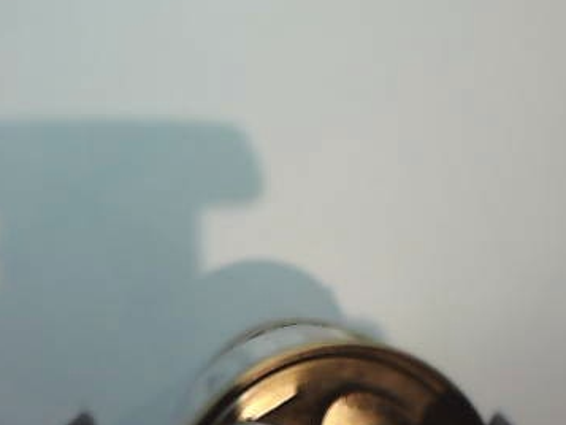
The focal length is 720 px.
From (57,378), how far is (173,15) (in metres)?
0.110

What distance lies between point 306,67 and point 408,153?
0.042 meters

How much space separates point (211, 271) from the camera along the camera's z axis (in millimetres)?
216

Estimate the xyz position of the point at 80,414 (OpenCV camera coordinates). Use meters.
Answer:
(-0.055, 0.055, 0.210)

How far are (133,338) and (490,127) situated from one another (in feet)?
0.416

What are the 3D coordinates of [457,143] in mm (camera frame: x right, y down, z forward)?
(56, -22, 227)

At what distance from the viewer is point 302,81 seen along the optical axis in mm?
224

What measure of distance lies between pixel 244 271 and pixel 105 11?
0.089 metres

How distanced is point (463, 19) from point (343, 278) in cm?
9.4

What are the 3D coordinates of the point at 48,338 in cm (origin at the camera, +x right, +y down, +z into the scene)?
(-6.4, 3.4, 21.1)

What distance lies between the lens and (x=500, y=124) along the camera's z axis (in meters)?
0.229

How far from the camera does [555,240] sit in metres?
0.227

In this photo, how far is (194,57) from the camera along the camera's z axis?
22.2cm

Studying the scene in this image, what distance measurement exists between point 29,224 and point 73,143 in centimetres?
2.6

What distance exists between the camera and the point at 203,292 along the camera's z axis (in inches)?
8.49

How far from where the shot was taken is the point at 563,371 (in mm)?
223

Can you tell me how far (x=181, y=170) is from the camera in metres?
0.218

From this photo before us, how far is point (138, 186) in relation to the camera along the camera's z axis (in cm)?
21.7
